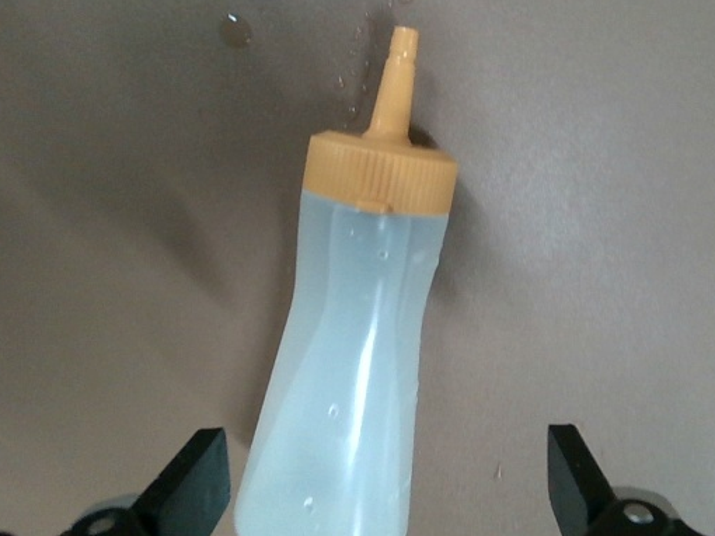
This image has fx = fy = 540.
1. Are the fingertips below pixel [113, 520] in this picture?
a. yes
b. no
b. no
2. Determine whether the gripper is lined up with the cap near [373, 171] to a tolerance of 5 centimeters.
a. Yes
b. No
b. No
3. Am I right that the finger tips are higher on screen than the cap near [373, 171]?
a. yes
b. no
b. no
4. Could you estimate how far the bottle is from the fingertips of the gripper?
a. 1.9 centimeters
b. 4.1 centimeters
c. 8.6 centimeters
b. 4.1 centimeters
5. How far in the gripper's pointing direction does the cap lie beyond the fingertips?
1.3 centimeters
